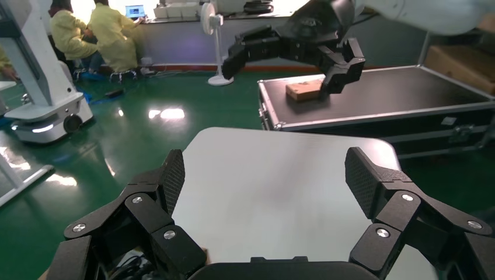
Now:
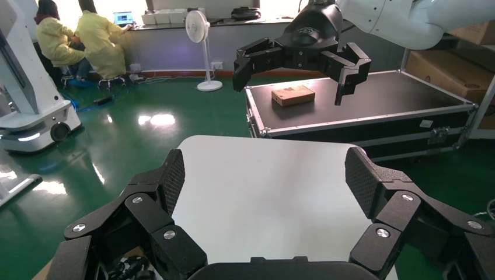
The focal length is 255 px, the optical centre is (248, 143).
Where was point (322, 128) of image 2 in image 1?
[339, 123]
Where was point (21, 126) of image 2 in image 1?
[35, 117]
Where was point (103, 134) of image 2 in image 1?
[114, 127]
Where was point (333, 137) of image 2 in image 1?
[351, 132]
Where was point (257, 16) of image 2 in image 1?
[270, 10]
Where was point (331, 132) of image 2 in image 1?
[348, 127]
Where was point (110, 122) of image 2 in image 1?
[121, 115]
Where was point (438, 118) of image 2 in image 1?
[461, 116]
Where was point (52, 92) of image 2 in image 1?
[65, 84]
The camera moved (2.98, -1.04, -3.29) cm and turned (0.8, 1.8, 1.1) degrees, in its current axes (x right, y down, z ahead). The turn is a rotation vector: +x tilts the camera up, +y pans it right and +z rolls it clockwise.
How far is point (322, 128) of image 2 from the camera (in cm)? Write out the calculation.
Match in image 1: (339, 123)
Lens distortion: small
Corrected for the turn = (339, 123) rotated by (-0.8, -1.8, -1.1) degrees = (330, 125)
Disparity in x = 330 − 322 = 8 px, too small to triangulate
Depth ≈ 133.2 cm
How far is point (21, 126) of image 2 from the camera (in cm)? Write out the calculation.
Match in image 1: (35, 117)
Lens distortion: small
Corrected for the turn = (35, 117) rotated by (-0.8, -1.8, -1.1) degrees = (21, 124)
Disparity in y = 124 − 126 = -2 px, too small to triangulate
Depth ≈ 207.8 cm
